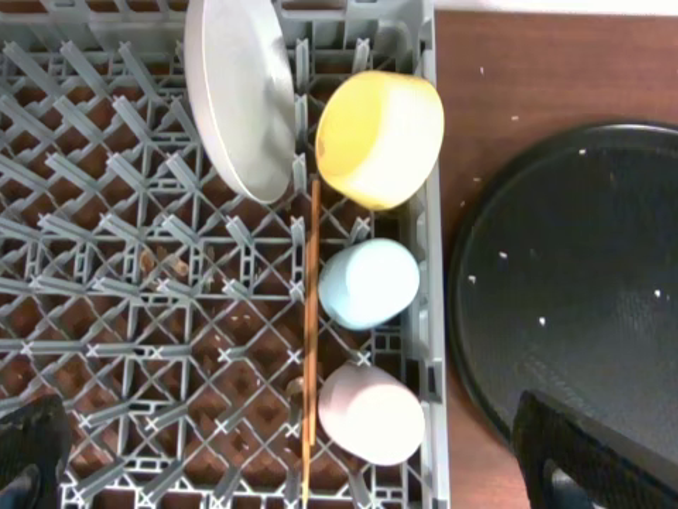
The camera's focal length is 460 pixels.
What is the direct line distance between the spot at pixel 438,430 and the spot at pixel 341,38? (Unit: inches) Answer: Close to 15 inches.
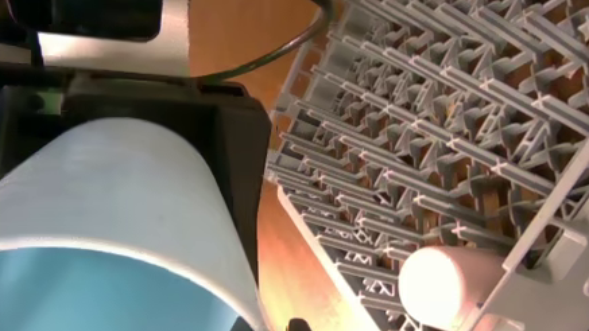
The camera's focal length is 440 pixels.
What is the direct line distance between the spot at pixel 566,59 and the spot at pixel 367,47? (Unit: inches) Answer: Close to 11 inches.
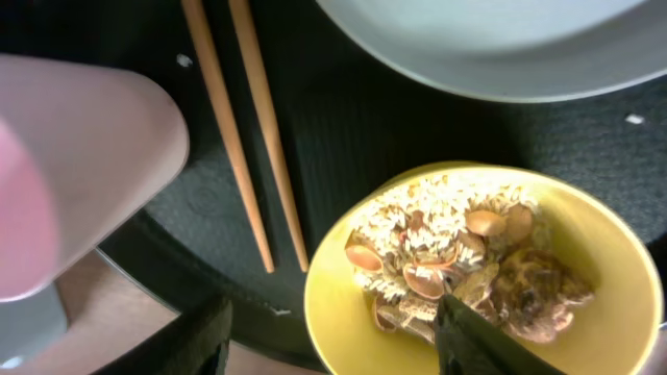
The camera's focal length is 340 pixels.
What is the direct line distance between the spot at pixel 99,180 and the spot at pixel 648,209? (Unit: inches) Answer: Close to 8 inches.
